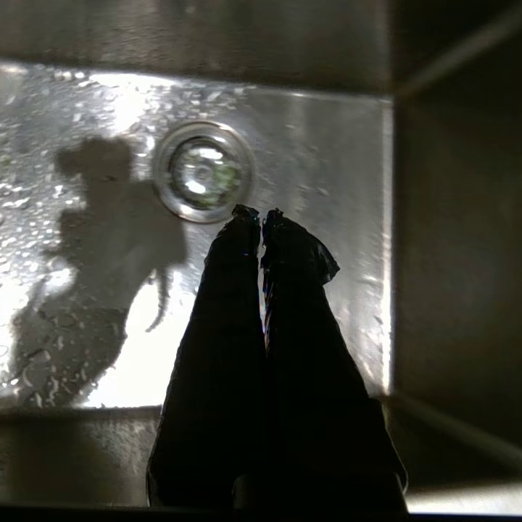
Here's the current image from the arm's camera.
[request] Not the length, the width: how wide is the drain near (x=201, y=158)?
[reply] Somewhere near 11.8 cm.
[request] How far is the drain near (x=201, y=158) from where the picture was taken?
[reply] The drain near (x=201, y=158) sits about 56.8 cm away.
